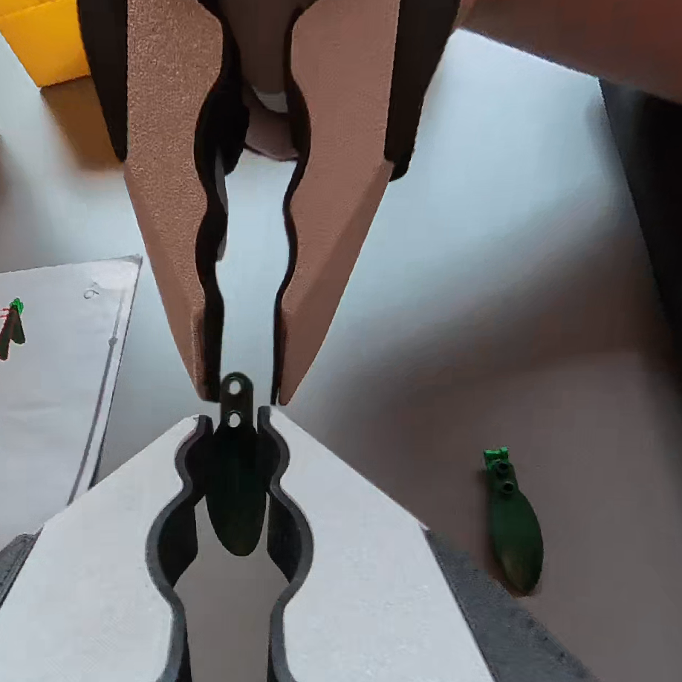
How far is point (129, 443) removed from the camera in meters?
0.26

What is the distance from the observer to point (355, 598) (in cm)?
7.9

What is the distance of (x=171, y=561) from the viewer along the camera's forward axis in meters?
0.09

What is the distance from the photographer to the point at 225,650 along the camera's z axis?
0.657ft

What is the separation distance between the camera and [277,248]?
0.33m

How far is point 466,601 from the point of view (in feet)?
0.27

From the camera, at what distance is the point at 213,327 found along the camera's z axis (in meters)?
0.16
